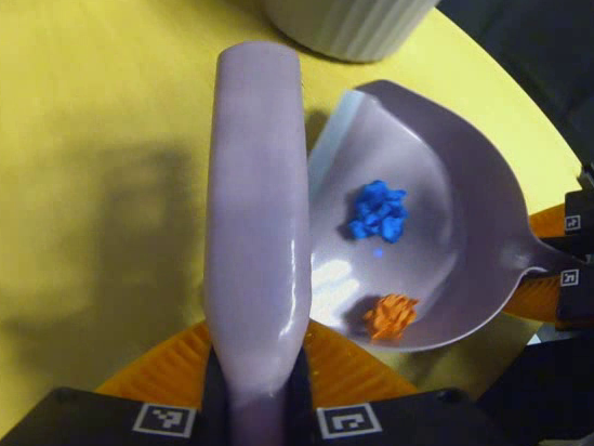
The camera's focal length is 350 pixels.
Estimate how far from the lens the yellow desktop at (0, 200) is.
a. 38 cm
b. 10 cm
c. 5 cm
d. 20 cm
d
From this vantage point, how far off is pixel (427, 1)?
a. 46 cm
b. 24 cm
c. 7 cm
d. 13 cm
b
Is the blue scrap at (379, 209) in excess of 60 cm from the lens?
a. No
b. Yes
a
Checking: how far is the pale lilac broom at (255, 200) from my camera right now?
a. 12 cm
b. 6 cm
a
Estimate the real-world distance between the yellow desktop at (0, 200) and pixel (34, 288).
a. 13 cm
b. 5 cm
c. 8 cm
c
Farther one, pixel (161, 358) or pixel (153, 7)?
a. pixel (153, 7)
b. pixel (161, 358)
a
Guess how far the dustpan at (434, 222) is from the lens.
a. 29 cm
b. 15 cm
a
